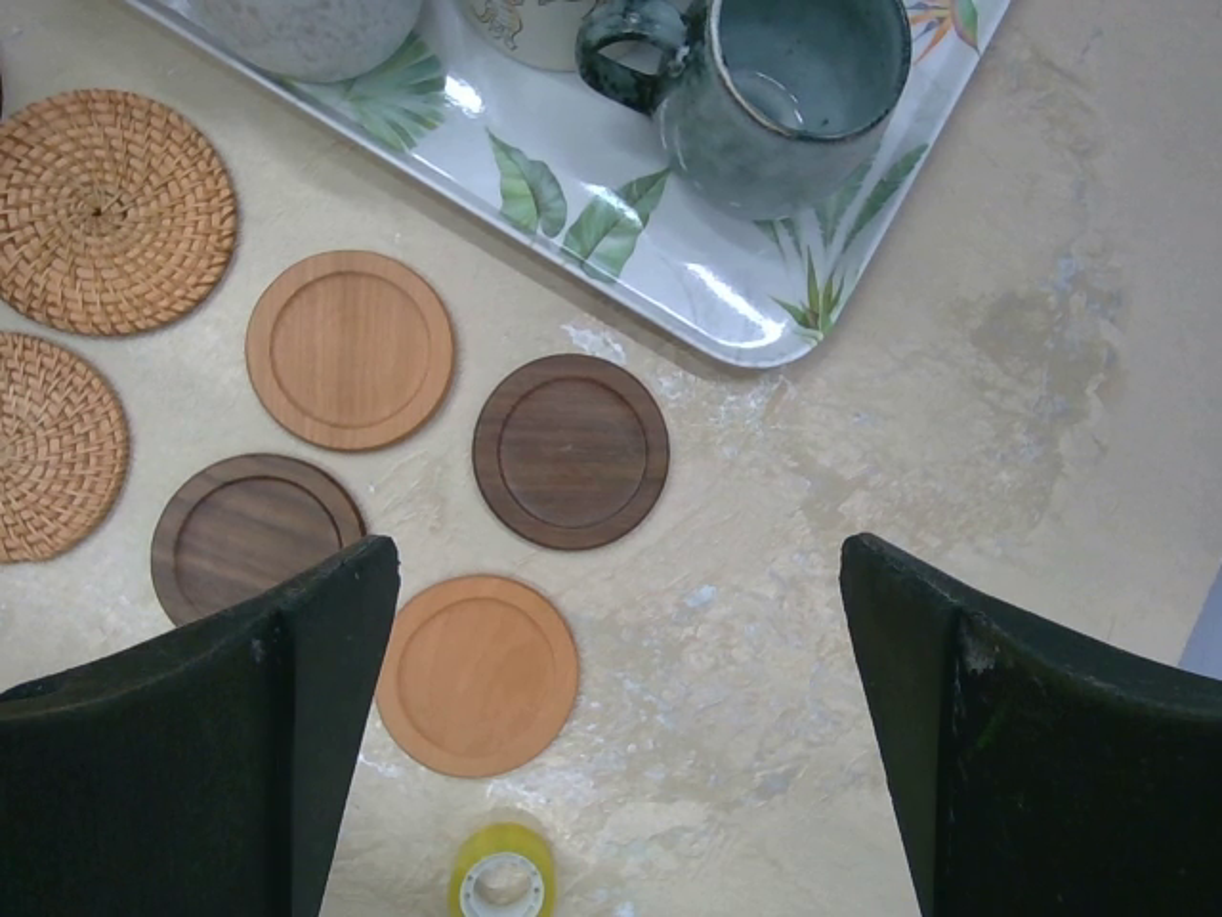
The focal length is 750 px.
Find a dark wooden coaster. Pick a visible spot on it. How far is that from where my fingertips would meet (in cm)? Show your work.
Where the fingertips would meet: at (618, 548), depth ~ 15.0 cm
Dark wooden coaster: at (569, 453), depth ~ 34.5 cm
Ahead = object depth - fingertip depth = 34.5 - 15.0 = 19.5 cm
Right of the fingertips ~ -2.4 cm
Down from the fingertips ~ -2.3 cm
Total distance = sqrt(ahead**2 + right**2 + down**2) = sqrt(19.5**2 + (-2.4)**2 + (-2.3)**2) = 19.8 cm
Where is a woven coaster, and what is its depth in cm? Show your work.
Pixel: (117, 205)
Opposite edges: (118, 92), (118, 333)
Span in pixels = 333 - 92 = 241 px
Actual span ~ 10.6 cm
Distance from the camera = focal length * actual span / span in pixels = 750 * 10.6 / 241 = 33.0 cm
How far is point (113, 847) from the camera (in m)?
0.068
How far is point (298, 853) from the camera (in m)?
0.105
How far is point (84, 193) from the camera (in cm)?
32.0
